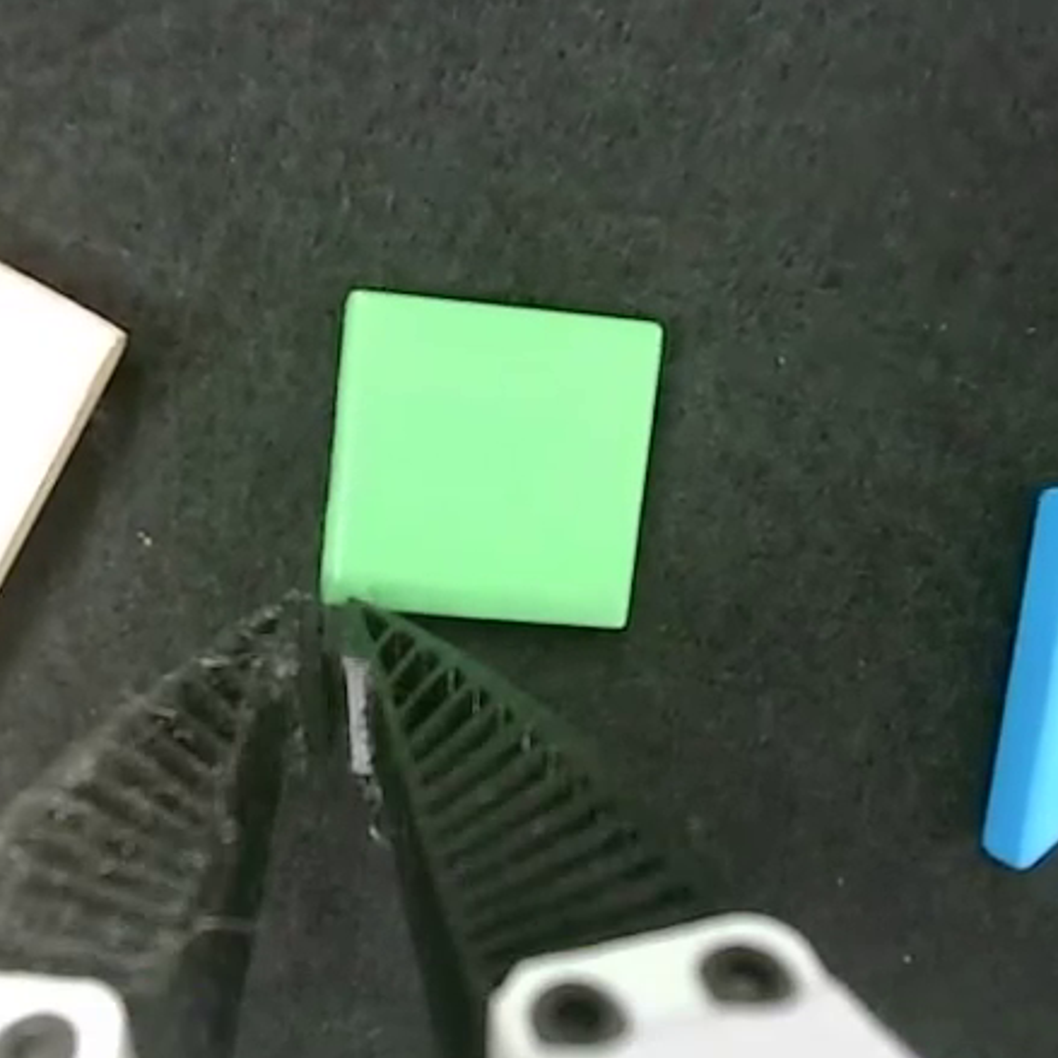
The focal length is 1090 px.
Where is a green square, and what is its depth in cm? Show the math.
Pixel: (490, 461)
Endpoints: (333, 445), (647, 477)
Size in pixels = √((647 - 333)² + (477 - 445)²) = 316 px
Physical size ≈ 3.7 cm
Depth = focal length × physical size / size in pixels = 1090 × 3.7 / 316 = 12.8 cm
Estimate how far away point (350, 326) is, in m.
0.12
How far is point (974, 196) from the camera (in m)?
0.14
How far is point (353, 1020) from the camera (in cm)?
14.1
